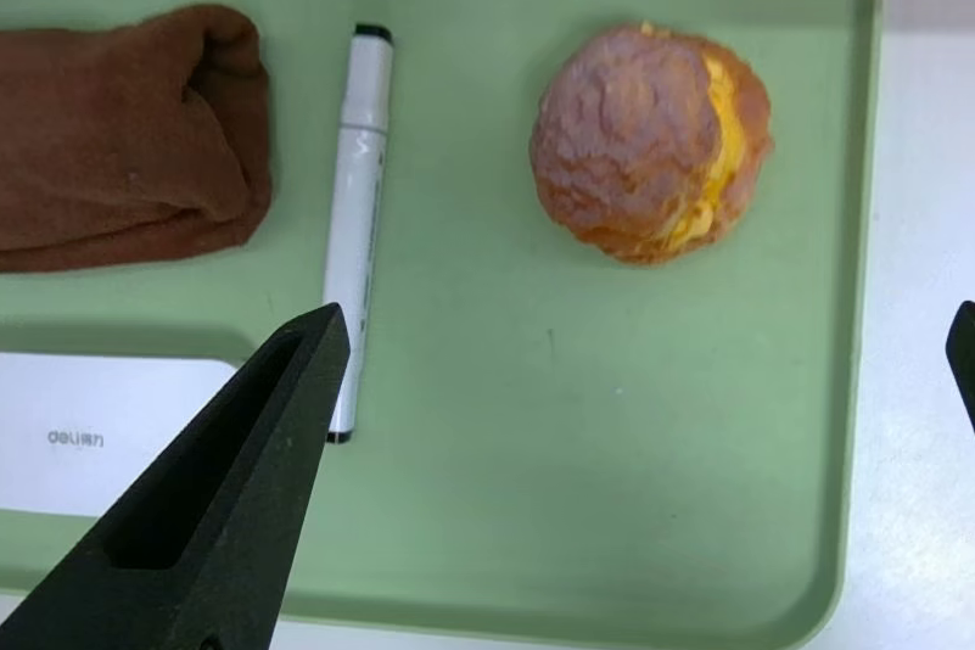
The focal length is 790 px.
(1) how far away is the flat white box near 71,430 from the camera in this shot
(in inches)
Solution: Roughly 11.3 in.
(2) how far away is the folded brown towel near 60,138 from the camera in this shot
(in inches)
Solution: Roughly 9.5 in.
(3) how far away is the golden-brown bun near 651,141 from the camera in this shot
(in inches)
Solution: Roughly 8.8 in.
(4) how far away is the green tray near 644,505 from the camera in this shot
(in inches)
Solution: Roughly 11.6 in.
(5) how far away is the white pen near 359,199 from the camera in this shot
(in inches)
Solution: Roughly 11.1 in.
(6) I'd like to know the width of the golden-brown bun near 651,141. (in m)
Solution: Approximately 0.071 m.
